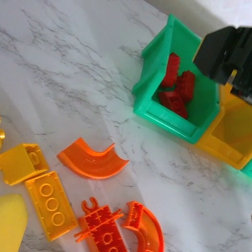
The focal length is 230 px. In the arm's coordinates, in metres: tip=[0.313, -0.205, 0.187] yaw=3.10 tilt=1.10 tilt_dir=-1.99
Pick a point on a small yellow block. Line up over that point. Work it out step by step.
Small yellow block: at (19, 164)
Going straight down, the gripper lands at: (38, 228)
Gap right in the picture ≈ -0.033 m
Gap up in the picture ≈ 0.054 m
Picture right, in the arm's axes = (cos(yaw), sin(yaw)) = (cos(3.10), sin(3.10)) = (-0.999, 0.042)
Picture up, in the arm's axes = (-sin(yaw), cos(yaw)) = (-0.042, -0.999)
Move = gap right × picture right + gap up × picture up = -0.033 × (-0.999, 0.042) + 0.054 × (-0.042, -0.999) = (0.031, -0.055) m
New position = tip + move = (0.313, -0.205) + (0.031, -0.055) = (0.344, -0.260) m
Distance to move = √(0.031² + (-0.055)²) = 0.063 m
Lined up before moving (within 0.02 m)? 0.063 ≥ 0.02, so no
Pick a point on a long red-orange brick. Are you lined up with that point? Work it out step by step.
Long red-orange brick: at (106, 239)
Going straight down, the gripper lands at: (38, 228)
Gap right in the picture ≈ 0.068 m
Gap up in the picture ≈ -0.007 m
Picture right, in the arm's axes = (cos(yaw), sin(yaw)) = (cos(3.10), sin(3.10)) = (-0.999, 0.042)
Picture up, in the arm's axes = (-sin(yaw), cos(yaw)) = (-0.042, -0.999)
Move = gap right × picture right + gap up × picture up = 0.068 × (-0.999, 0.042) + (-0.007) × (-0.042, -0.999) = (-0.068, 0.010) m
New position = tip + move = (0.313, -0.205) + (-0.068, 0.010) = (0.245, -0.195) m
Distance to move = √((-0.068)² + 0.010²) = 0.069 m
Lined up (within 0.02 m)? 0.069 ≥ 0.02, so no
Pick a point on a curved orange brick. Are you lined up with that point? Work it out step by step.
Curved orange brick: at (92, 164)
Going straight down, the gripper lands at: (38, 228)
Gap right in the picture ≈ 0.045 m
Gap up in the picture ≈ 0.074 m
Picture right, in the arm's axes = (cos(yaw), sin(yaw)) = (cos(3.10), sin(3.10)) = (-0.999, 0.042)
Picture up, in the arm's axes = (-sin(yaw), cos(yaw)) = (-0.042, -0.999)
Move = gap right × picture right + gap up × picture up = 0.045 × (-0.999, 0.042) + 0.074 × (-0.042, -0.999) = (-0.048, -0.072) m
New position = tip + move = (0.313, -0.205) + (-0.048, -0.072) = (0.265, -0.277) m
Distance to move = √((-0.048)² + (-0.072)²) = 0.087 m
Lined up (within 0.02 m)? 0.087 ≥ 0.02, so no
